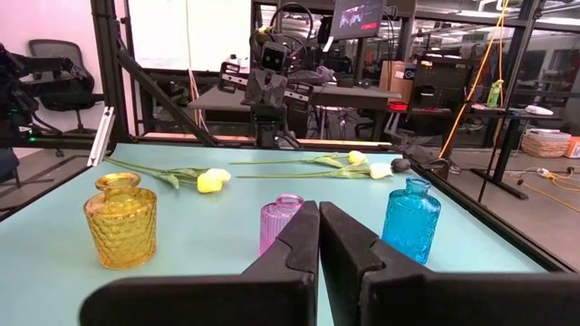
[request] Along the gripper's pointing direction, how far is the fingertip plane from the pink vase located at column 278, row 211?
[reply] approx. 0.209 m
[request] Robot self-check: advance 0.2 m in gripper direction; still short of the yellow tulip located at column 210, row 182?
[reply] yes
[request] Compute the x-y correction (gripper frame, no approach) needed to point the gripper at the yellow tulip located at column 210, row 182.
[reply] 0.161 m left, 0.156 m down
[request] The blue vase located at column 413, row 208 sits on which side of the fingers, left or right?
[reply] right
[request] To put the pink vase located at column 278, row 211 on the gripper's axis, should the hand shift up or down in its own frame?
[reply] down
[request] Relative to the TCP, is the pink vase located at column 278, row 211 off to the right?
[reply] no
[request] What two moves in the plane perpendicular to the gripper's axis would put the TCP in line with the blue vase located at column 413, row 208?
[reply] 0.133 m right, 0.121 m down
